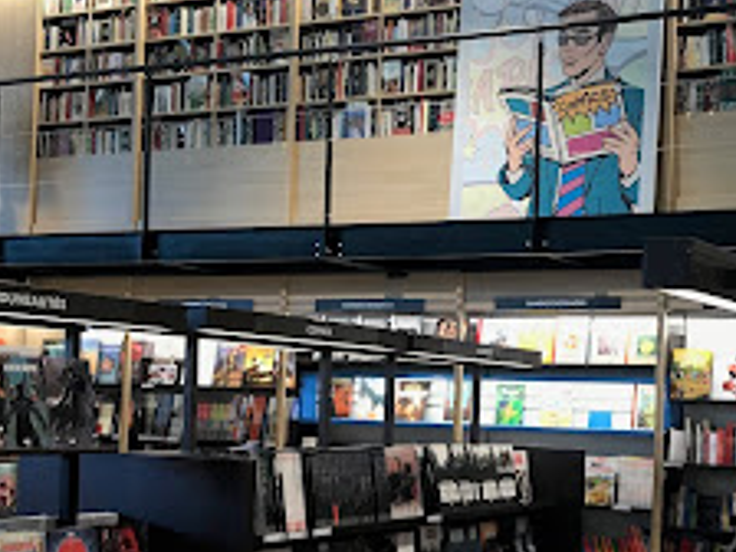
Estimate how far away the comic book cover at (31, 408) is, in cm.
368.6
